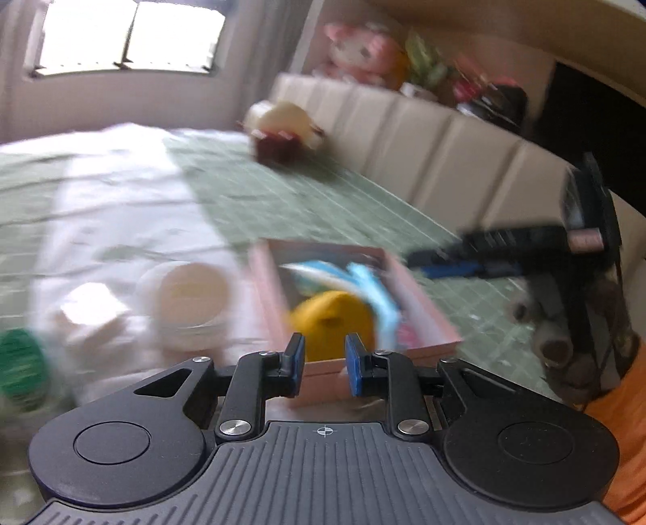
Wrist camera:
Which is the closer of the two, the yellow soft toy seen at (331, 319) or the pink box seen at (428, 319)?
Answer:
The yellow soft toy is in front.
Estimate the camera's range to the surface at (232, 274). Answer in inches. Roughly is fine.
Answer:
15 in.
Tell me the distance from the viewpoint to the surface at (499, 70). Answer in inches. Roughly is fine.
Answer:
Depth: 38 in.
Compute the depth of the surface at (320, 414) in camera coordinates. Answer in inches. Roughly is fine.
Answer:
It's roughly 10 in from the lens.
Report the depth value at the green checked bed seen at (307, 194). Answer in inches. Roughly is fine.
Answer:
I'd say 29 in.
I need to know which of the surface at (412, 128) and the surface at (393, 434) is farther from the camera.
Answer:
The surface at (412, 128) lies farther out.
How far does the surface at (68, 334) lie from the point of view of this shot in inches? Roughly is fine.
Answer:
I'd say 8 in.
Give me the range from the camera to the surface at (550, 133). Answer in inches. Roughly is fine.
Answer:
It's roughly 30 in from the lens.
